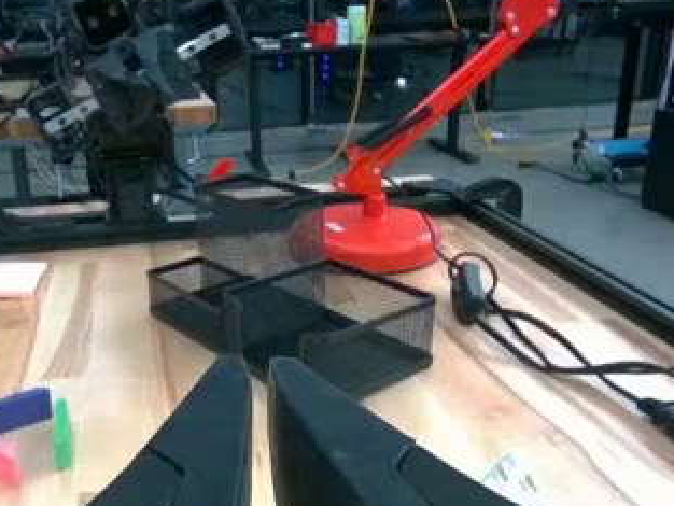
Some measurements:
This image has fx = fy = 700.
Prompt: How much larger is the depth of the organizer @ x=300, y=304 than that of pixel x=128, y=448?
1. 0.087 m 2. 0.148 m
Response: 2. 0.148 m

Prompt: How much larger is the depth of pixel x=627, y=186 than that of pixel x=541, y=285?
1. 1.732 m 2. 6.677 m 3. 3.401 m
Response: 3. 3.401 m

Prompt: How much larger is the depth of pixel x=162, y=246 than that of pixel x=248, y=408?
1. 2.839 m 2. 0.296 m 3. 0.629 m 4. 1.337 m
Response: 3. 0.629 m

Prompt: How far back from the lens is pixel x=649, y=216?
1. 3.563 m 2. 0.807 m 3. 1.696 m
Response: 1. 3.563 m

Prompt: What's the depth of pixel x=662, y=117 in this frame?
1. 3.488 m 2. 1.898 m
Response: 1. 3.488 m

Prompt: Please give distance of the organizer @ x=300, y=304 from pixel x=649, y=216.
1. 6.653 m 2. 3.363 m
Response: 2. 3.363 m

